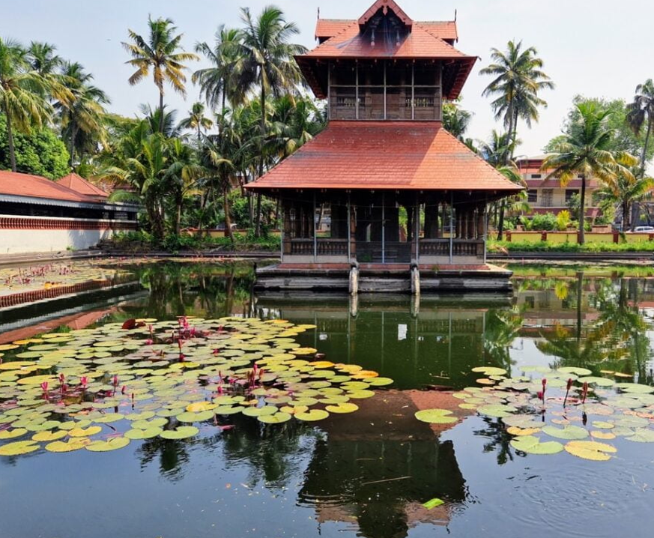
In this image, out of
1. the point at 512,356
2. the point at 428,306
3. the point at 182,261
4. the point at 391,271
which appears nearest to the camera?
the point at 512,356

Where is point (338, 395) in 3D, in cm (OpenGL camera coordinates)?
(12, -125, -528)

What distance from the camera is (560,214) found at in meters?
34.3

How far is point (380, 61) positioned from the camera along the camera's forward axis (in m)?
15.4

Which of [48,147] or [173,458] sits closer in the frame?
[173,458]

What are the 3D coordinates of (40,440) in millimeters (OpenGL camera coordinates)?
(-2282, -1365, -4329)

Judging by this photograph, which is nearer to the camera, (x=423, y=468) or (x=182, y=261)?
(x=423, y=468)

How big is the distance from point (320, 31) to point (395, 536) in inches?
688

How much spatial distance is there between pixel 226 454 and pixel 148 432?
78 centimetres

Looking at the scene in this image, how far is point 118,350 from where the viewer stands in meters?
7.16

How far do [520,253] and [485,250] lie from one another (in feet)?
43.2

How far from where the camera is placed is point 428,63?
15.4 m

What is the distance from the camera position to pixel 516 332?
8786mm

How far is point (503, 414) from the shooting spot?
15.7ft

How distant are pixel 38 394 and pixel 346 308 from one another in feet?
22.4

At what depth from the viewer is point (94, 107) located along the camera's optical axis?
1419 inches

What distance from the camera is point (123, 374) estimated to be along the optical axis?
19.8 ft

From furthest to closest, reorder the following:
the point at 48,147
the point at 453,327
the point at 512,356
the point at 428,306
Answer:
1. the point at 48,147
2. the point at 428,306
3. the point at 453,327
4. the point at 512,356

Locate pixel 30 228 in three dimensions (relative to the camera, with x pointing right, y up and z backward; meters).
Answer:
(-13.11, 1.78, -23.78)

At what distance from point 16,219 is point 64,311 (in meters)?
14.9

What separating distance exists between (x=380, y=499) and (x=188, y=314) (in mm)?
7611

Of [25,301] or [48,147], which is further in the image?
[48,147]

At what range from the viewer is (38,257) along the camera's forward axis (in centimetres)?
2372
